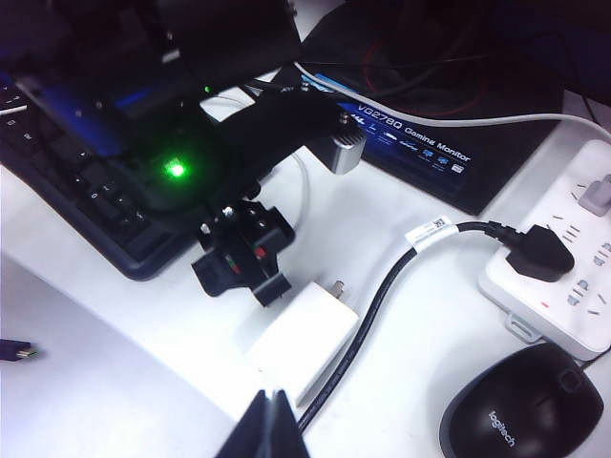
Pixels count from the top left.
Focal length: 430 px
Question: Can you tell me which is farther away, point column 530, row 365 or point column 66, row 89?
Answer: Looks like point column 530, row 365.

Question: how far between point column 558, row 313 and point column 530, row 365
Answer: It's about 4.6 centimetres.

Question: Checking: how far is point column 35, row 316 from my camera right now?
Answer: Around 32.8 centimetres.

